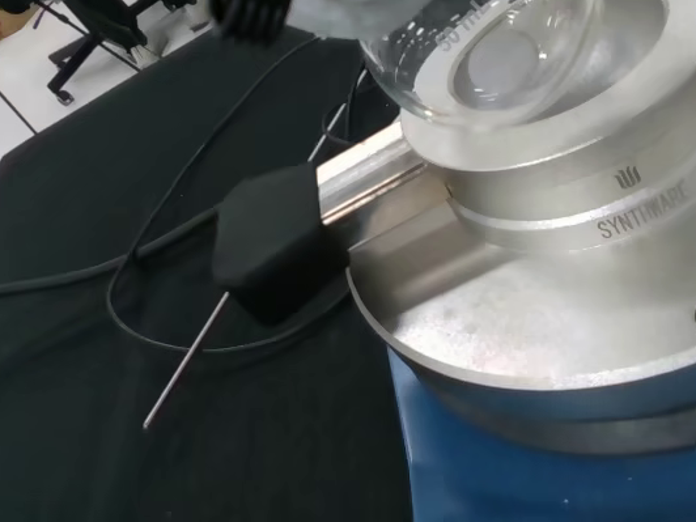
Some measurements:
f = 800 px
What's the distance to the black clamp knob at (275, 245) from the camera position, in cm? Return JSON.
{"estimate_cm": 19.3}

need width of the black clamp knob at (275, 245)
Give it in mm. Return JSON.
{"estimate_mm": 31}

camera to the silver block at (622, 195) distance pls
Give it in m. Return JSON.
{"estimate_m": 0.163}

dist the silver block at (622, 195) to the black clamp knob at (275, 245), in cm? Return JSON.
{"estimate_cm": 8.1}

